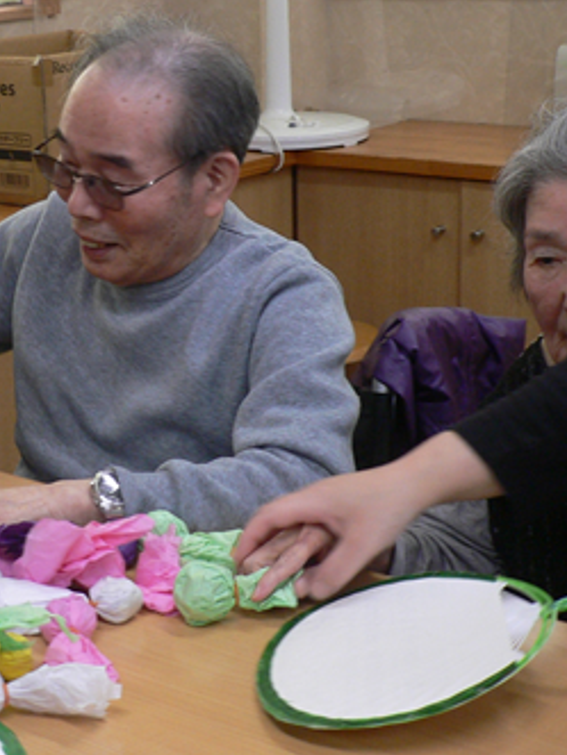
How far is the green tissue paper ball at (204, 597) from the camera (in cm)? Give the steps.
Opposite edges: (202, 560), (202, 626)
Actual span ≈ 5.8 cm
Apparent span = 626 - 560 = 66 px
Focal length ≈ 1350 px
Distance from the camera = focal length * actual span / apparent span = 1350 * 5.8 / 66 = 118.6 cm
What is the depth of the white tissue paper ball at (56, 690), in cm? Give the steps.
Opposite edges: (5, 685), (121, 694)
Actual span ≈ 8.9 cm
Apparent span = sqrt((121 - 5)^2 + (694 - 685)^2) = 116 px
Distance from the camera = focal length * actual span / apparent span = 1350 * 8.9 / 116 = 103.6 cm
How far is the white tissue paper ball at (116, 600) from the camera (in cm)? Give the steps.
Opposite edges: (89, 598), (143, 598)
Actual span ≈ 4.8 cm
Apparent span = 143 - 89 = 54 px
Distance from the camera = focal length * actual span / apparent span = 1350 * 4.8 / 54 = 120.0 cm
